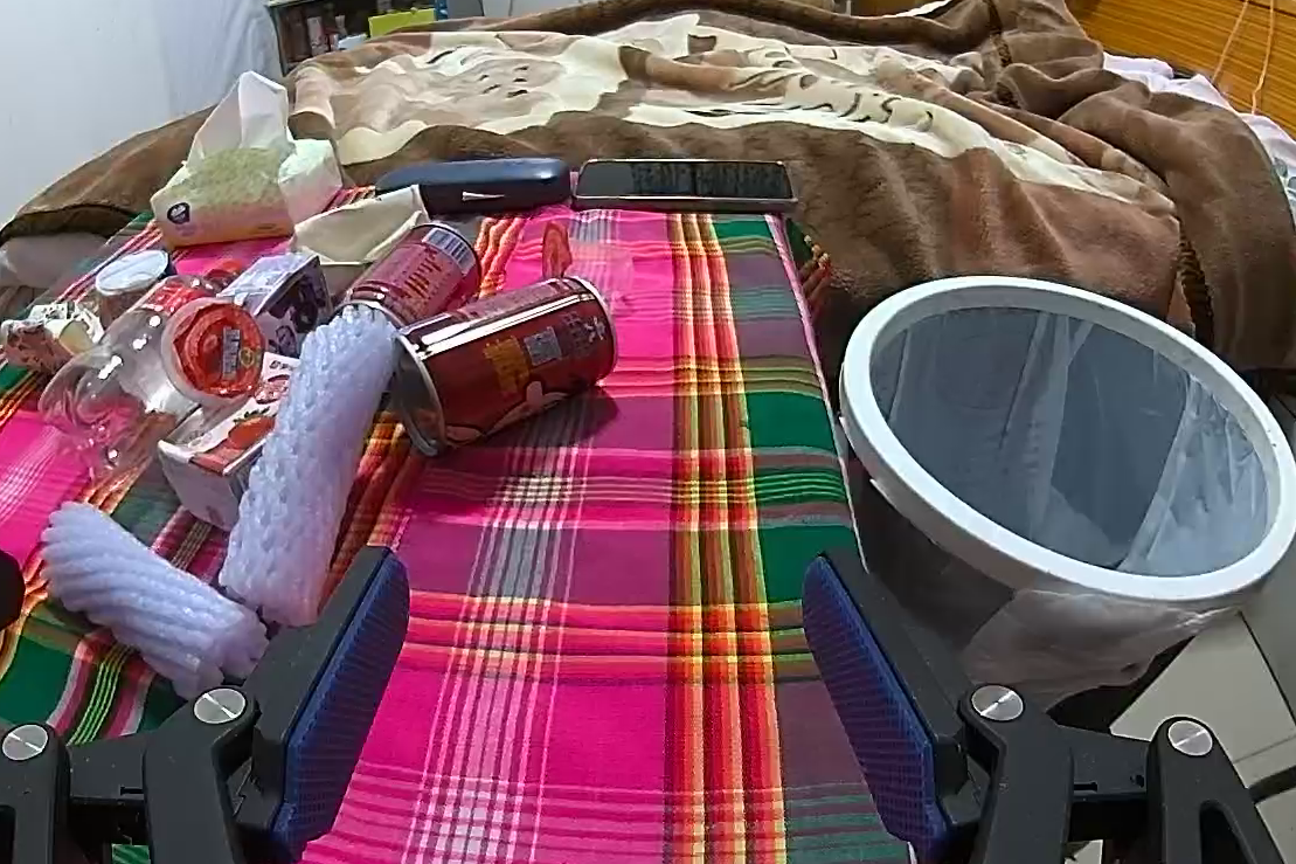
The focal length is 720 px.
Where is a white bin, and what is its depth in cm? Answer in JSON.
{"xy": [1080, 453], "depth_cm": 36.7}
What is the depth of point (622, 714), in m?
0.18
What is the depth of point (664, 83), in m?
1.08
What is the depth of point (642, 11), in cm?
151.6
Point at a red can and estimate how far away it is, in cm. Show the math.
Position in the image: (476, 368)
Opposite edges: (393, 405), (607, 313)
Apparent span = sqrt((607 - 393)^2 + (405 - 313)^2) = 233 px
Actual span ≈ 9.0 cm
Depth = focal length * actual span / apparent span = 720 * 9.0 / 233 = 27.8 cm
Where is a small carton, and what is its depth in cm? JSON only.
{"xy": [209, 457], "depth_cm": 23.2}
